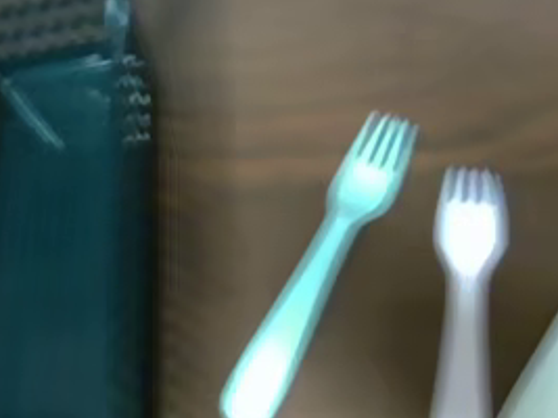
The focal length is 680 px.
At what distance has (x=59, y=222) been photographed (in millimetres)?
343

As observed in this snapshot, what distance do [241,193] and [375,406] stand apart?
0.399 ft

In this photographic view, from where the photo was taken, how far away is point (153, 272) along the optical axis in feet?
1.049

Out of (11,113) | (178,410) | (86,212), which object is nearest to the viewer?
(178,410)

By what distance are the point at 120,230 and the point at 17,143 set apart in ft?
0.482

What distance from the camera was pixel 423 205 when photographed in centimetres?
32.0

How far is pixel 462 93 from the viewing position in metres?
0.346

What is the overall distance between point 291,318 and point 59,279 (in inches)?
4.65

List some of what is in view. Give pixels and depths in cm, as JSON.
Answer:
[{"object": "black bin", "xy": [30, 249], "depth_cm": 33.7}]

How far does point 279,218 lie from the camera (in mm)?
327

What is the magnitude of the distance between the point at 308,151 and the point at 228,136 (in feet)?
0.140

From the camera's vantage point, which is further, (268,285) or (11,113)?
(11,113)

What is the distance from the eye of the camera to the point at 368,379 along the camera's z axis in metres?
0.284

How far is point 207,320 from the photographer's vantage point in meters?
0.307

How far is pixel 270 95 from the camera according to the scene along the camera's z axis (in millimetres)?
363

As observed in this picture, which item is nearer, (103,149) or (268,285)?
(268,285)

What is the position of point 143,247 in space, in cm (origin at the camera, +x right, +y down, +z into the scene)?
(-6.3, 1.8, 31.0)

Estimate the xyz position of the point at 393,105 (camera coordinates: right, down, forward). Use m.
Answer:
(0.056, -0.051, 0.349)
